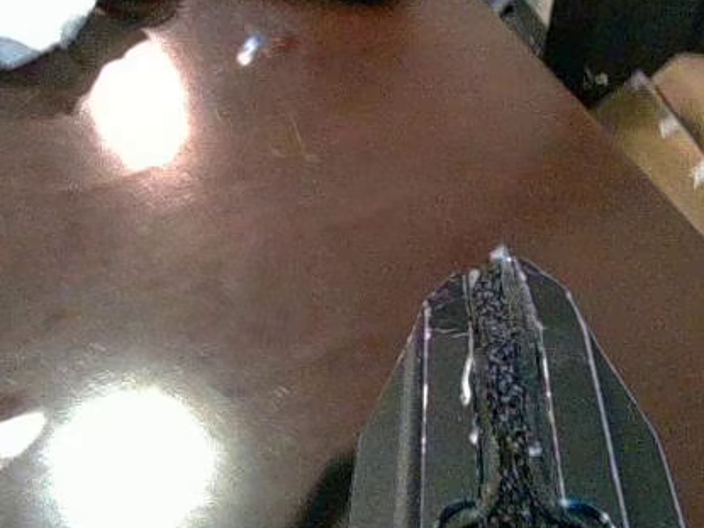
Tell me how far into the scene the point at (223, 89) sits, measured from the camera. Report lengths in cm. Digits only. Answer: 38.5
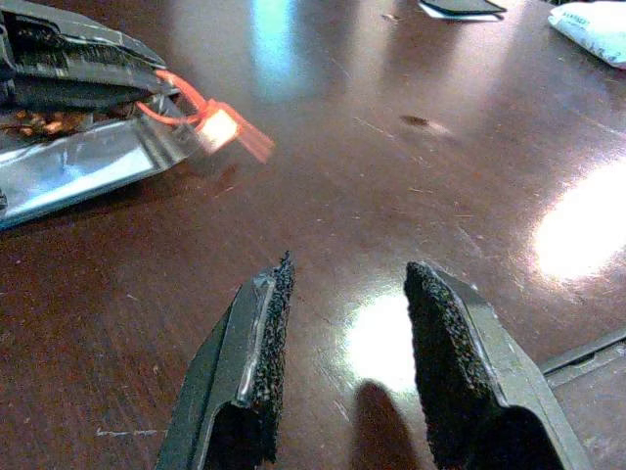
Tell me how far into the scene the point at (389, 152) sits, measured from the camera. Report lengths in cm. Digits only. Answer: 21.6
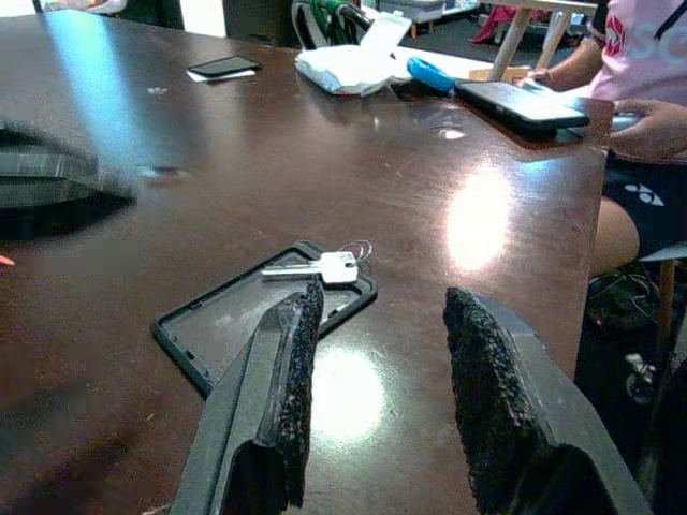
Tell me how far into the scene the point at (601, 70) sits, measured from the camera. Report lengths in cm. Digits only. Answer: 81.5
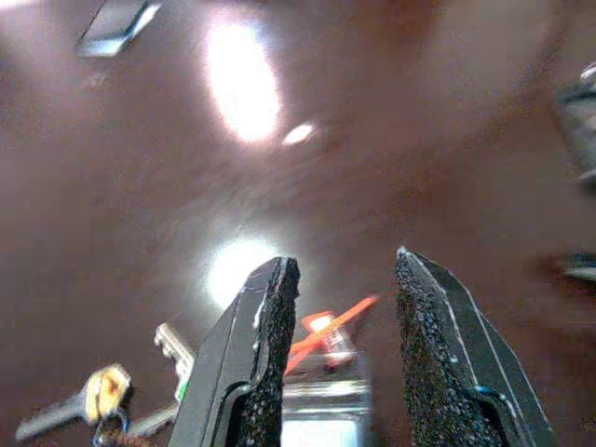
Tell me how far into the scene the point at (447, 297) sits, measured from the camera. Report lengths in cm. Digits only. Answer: 8.1
